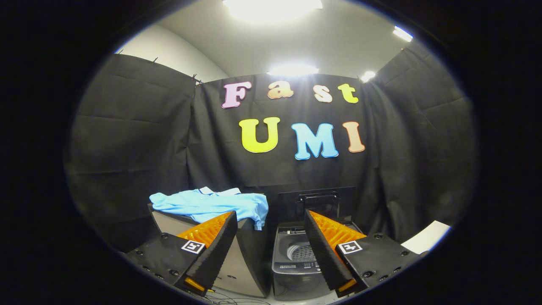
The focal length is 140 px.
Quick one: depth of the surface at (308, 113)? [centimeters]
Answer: The camera is 104.1 cm from the surface at (308, 113).
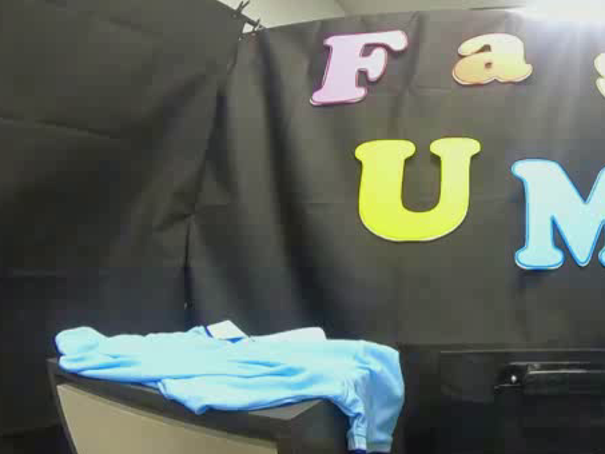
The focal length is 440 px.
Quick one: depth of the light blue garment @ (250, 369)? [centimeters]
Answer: The camera is 39.9 cm from the light blue garment @ (250, 369).
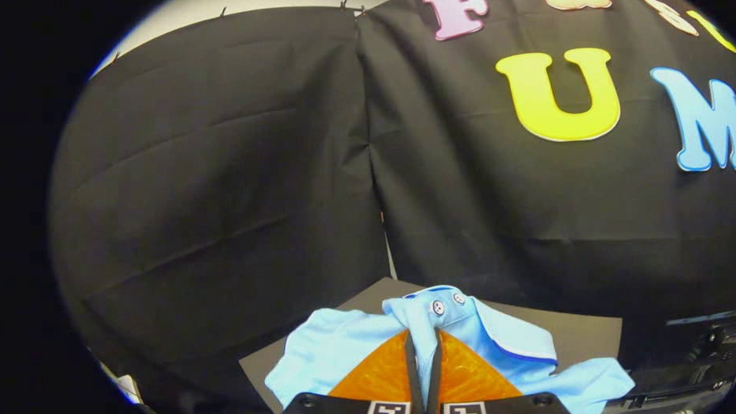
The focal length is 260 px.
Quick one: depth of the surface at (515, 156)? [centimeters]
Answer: The camera is 57.9 cm from the surface at (515, 156).
